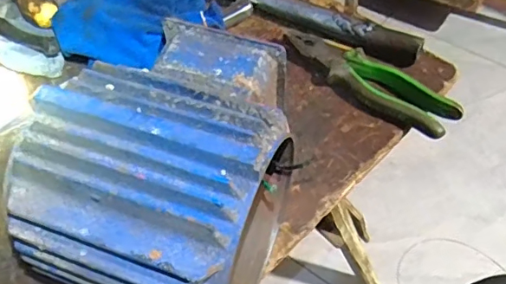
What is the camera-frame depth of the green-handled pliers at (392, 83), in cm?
53.5
